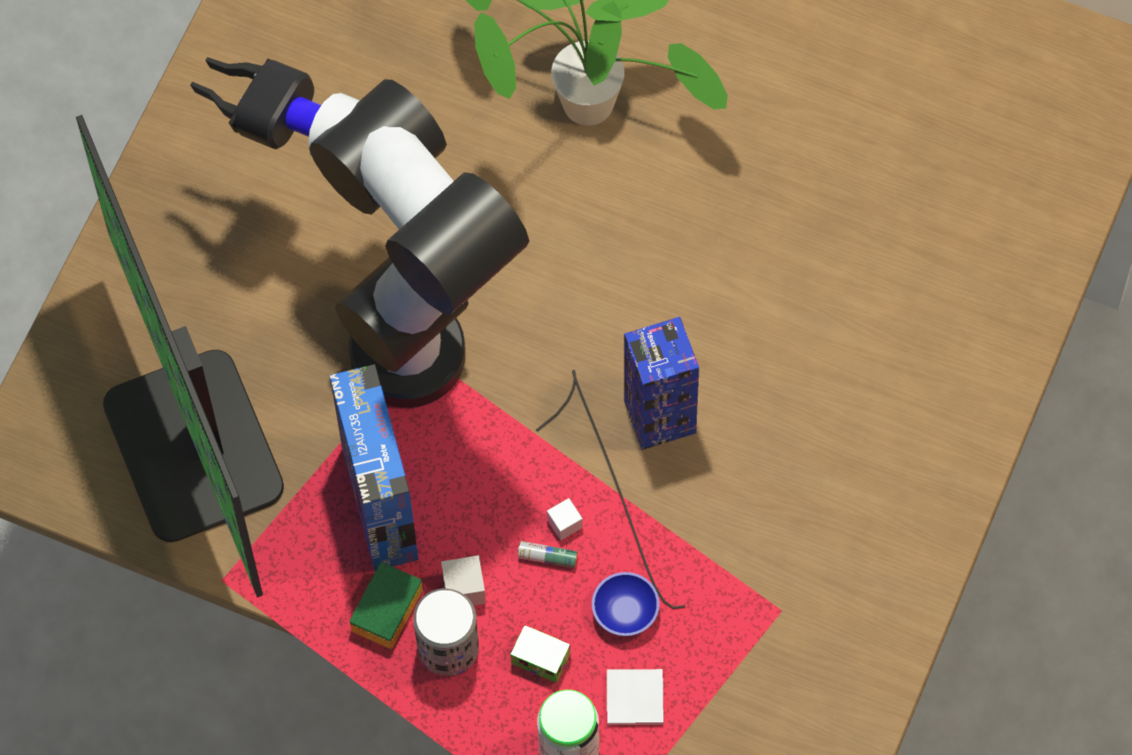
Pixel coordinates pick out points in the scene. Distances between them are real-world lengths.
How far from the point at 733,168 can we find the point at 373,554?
70.0cm

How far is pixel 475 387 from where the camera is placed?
4.826 m

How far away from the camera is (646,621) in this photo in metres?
4.687

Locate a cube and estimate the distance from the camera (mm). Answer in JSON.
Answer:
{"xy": [465, 578], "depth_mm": 4678}

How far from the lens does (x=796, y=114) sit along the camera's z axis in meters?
4.969

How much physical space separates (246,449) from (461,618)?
0.385m

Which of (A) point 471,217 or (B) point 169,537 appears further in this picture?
(B) point 169,537

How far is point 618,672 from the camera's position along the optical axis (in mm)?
4666

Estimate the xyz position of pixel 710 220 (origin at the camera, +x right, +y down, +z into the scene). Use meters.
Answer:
(0.181, -0.197, 4.912)

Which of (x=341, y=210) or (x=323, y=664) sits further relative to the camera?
(x=323, y=664)

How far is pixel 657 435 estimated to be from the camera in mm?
4762

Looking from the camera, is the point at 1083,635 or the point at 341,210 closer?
the point at 341,210

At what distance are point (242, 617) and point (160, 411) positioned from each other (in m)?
0.830

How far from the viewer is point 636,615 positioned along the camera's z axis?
185.04 inches

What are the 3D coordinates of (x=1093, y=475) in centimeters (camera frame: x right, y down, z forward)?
(76.2, 14.1, 565.0)

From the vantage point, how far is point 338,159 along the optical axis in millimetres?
4510

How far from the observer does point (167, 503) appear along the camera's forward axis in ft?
15.614

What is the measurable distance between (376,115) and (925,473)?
2.685 feet
